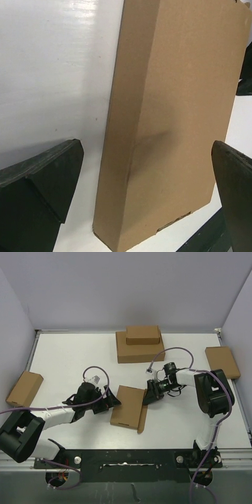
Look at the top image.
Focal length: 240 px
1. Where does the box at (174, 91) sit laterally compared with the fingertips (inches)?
right by 0.8 in
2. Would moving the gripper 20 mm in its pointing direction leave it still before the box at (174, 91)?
yes
